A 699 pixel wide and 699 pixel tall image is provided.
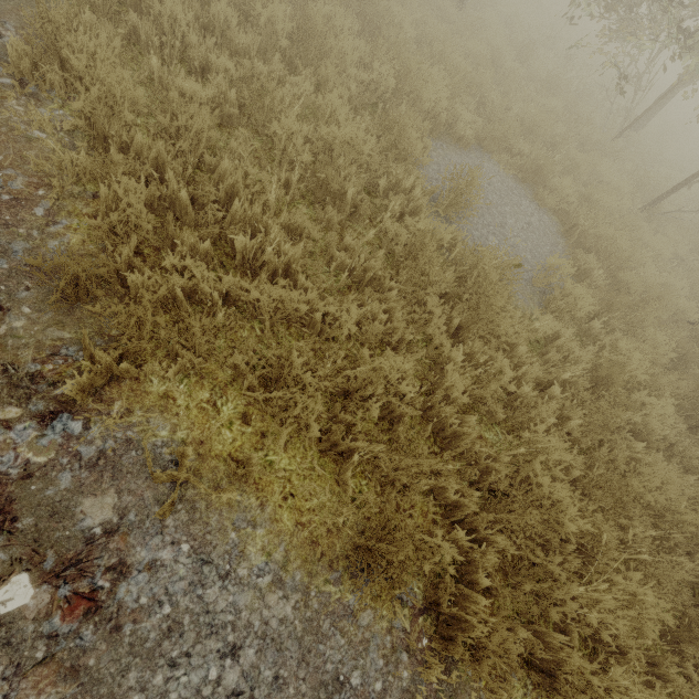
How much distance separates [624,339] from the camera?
471cm

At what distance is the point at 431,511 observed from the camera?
2.99 metres

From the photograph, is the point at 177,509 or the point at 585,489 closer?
the point at 177,509

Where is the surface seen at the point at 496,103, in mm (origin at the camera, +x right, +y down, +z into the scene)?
(2869, -4809, 6915)

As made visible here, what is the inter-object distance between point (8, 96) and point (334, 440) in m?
3.78

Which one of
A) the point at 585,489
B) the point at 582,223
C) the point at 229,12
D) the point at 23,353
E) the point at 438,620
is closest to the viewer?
the point at 23,353

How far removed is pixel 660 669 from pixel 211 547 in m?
4.07

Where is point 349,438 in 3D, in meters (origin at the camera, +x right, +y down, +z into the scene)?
(0.00, 0.64, 2.51)

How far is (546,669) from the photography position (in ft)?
8.91

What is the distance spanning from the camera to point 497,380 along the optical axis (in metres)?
3.64

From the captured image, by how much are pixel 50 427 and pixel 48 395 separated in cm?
20

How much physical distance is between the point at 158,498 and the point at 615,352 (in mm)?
5512

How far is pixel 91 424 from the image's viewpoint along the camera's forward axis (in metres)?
2.19

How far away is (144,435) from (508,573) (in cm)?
315

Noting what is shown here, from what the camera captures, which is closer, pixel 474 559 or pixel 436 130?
pixel 474 559

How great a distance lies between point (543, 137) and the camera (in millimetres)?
7385

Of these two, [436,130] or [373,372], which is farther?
[436,130]

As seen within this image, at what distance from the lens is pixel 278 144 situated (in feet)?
11.9

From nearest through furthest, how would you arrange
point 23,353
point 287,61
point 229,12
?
1. point 23,353
2. point 229,12
3. point 287,61

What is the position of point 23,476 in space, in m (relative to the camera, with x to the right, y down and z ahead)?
(-1.80, 0.70, 1.95)

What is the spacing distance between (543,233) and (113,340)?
22.5ft

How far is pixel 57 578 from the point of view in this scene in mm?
1845

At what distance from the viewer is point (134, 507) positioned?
211 cm
